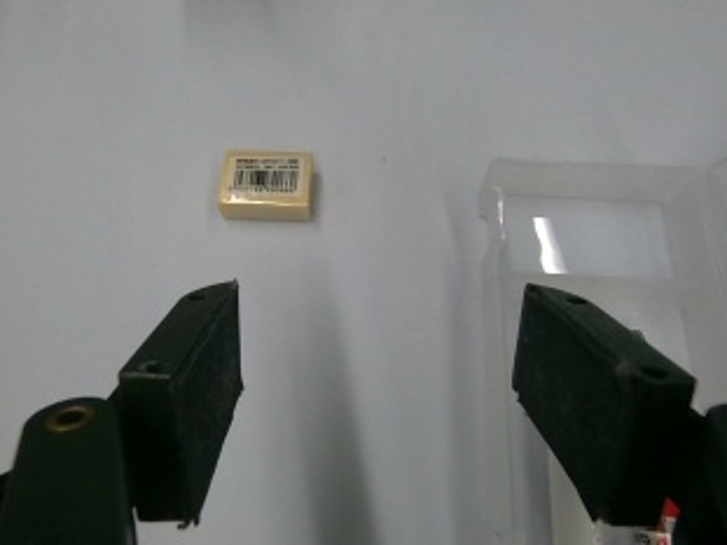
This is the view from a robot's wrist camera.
The cream eraser at (265, 178): how wide in centimeters? Just the number.
3
The cream eraser at (265, 178) is how far from the camera in centimeters? Just the number.
18
